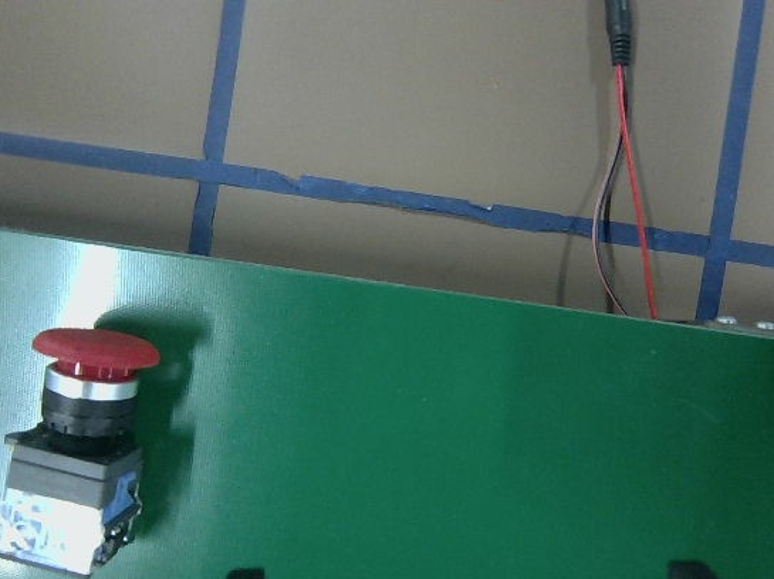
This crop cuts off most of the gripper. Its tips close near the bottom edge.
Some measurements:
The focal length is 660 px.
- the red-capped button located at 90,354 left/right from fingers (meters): left 0.12
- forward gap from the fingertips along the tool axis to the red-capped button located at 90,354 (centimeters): 6
